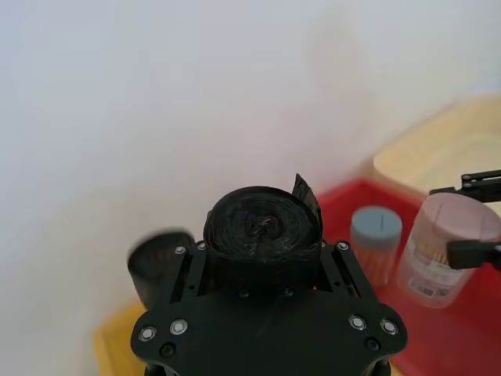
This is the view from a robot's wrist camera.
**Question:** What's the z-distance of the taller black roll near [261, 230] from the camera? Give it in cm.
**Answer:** Approx. 13.4 cm.

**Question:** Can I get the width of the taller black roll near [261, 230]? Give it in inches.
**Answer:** Approx. 2.0 in.

